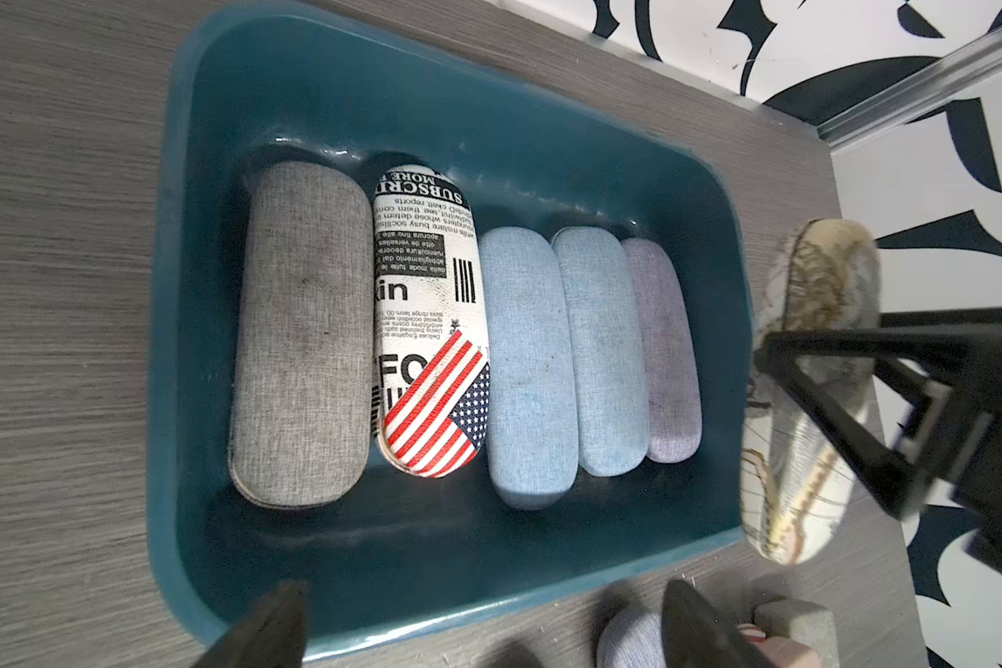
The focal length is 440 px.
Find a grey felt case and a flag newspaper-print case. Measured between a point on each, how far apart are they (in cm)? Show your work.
Grey felt case: pixel (304, 337), depth ~ 19.7 cm
Flag newspaper-print case: pixel (427, 277), depth ~ 23.0 cm
Offset across the image ~ 6.0 cm
Depth offset = 23.0 - 19.7 = 3.3 cm
Distance = sqrt(offset across the image**2 + depth offset**2) = sqrt(6.0**2 + 3.3**2) = 6.8 cm
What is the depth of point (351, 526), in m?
0.225
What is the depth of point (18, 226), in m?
0.192
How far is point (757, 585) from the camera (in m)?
0.392
